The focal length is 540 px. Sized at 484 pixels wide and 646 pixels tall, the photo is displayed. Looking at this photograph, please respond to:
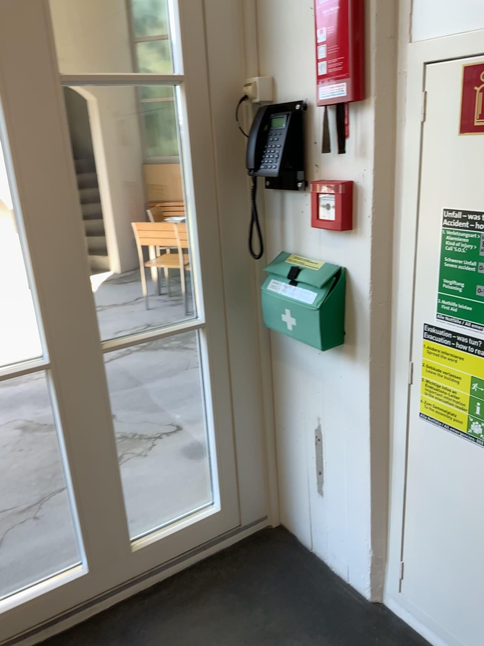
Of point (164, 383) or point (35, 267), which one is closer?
point (35, 267)

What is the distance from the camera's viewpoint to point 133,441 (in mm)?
2885

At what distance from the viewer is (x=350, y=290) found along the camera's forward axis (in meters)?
1.58

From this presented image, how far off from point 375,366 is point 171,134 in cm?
143

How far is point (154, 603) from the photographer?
1916 mm

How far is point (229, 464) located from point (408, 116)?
1.39m

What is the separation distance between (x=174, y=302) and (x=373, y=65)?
169cm

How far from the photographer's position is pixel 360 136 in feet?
4.65

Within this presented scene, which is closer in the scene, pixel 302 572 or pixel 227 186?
pixel 227 186

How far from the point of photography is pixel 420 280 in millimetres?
1408

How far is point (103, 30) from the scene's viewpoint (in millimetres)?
2711

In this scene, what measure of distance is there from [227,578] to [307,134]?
1.58m

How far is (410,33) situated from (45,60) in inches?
36.5

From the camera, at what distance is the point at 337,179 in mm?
1516

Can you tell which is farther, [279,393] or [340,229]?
[279,393]

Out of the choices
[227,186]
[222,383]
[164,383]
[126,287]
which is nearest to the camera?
[227,186]

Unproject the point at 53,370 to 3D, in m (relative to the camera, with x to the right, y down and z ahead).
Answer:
(-0.56, 0.16, 1.62)

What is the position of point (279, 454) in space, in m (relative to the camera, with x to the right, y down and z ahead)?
(0.16, 0.56, 2.17)

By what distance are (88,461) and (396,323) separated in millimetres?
1062

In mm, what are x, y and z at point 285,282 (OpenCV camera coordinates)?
(140, -106, 1717)

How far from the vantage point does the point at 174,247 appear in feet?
7.19

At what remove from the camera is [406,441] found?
160 cm

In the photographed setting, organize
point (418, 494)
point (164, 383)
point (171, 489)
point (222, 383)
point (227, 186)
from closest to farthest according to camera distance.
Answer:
point (418, 494), point (227, 186), point (222, 383), point (171, 489), point (164, 383)
